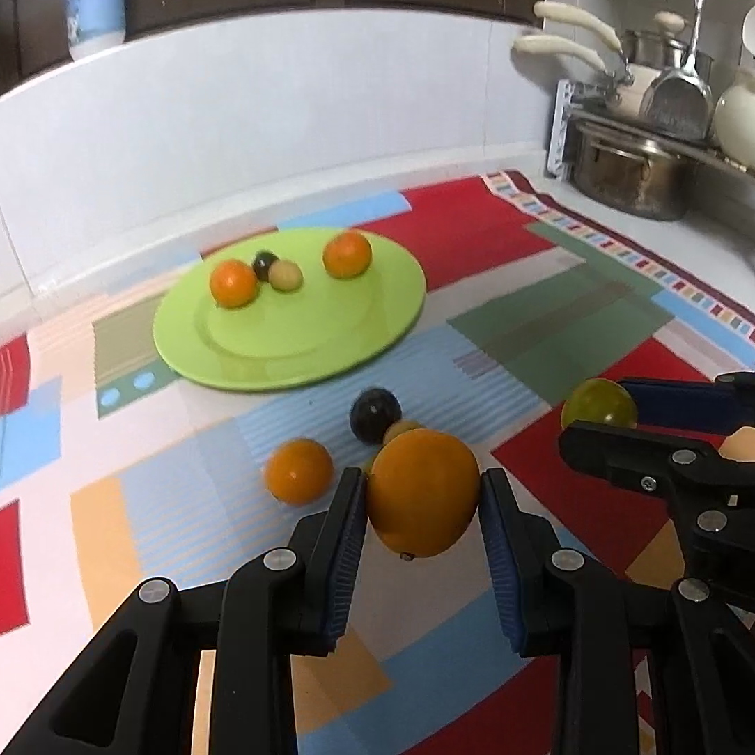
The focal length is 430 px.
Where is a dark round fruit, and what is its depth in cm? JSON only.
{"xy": [375, 409], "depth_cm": 22.7}
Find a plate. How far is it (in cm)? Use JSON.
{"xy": [321, 330], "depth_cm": 30.6}
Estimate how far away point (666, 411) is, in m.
0.14
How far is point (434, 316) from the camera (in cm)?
32.8
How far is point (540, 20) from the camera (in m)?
0.51
